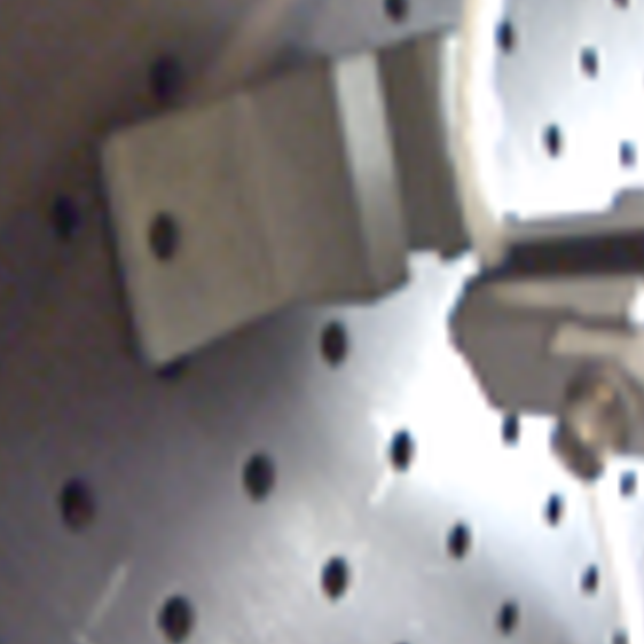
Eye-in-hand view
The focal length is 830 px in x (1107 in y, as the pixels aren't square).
How far does the camera sit from the point at (129,113)? Reply in plain English.
=> 13.2 cm.
How far apart are the point at (302,624) and the point at (58,11) in real space, point to point? Reply in plain English.
=> That's roughly 9.4 cm.
Depth-wise, the point at (129,58) or the point at (475,537): which comes first? Reply in plain English.
=> Should be the point at (129,58).
Please report the distance between the lens and the point at (302,624). Reply in plain English.
=> I'd estimate 15.4 cm.
Depth-wise, the point at (585,545) or the point at (58,11): which comes first? Reply in plain English.
=> It looks like the point at (58,11) is nearer.
What distance separates the point at (129,58) from the point at (19,215)? Reply in plain English.
=> Roughly 2.7 cm.
distance the point at (585,545) and the point at (129,113)
Reply in plain English.
=> Around 14.6 cm.
does the point at (19,215) sit further than 6 cm away from the lens
(Y/N)
=> Y
